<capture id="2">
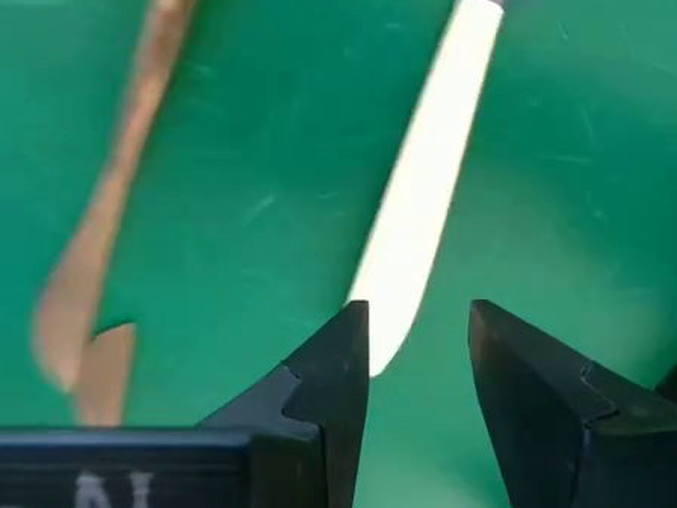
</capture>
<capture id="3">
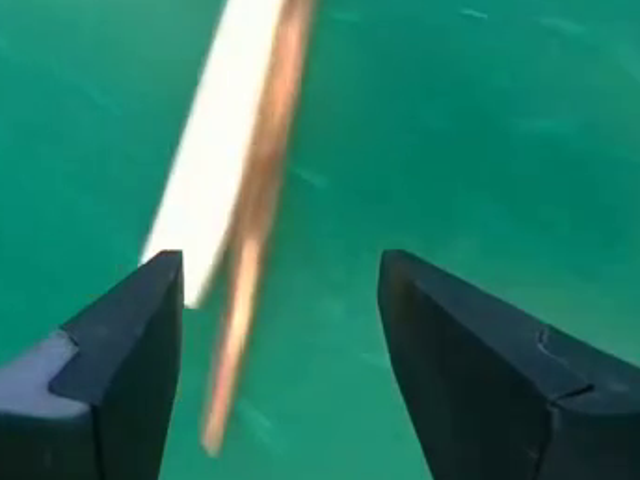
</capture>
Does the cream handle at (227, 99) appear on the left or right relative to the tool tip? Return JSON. {"estimate": "left"}
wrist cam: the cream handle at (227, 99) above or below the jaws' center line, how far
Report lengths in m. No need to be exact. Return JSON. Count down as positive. {"down_m": -0.02}
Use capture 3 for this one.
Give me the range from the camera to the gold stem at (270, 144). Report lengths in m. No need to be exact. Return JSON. {"estimate_m": 0.17}
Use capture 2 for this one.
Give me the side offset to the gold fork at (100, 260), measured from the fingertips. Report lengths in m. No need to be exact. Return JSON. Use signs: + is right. {"right_m": -0.09}
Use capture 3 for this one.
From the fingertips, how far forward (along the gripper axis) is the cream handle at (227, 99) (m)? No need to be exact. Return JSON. {"estimate_m": 0.07}
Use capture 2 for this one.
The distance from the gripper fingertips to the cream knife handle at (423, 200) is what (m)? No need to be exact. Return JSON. {"estimate_m": 0.04}
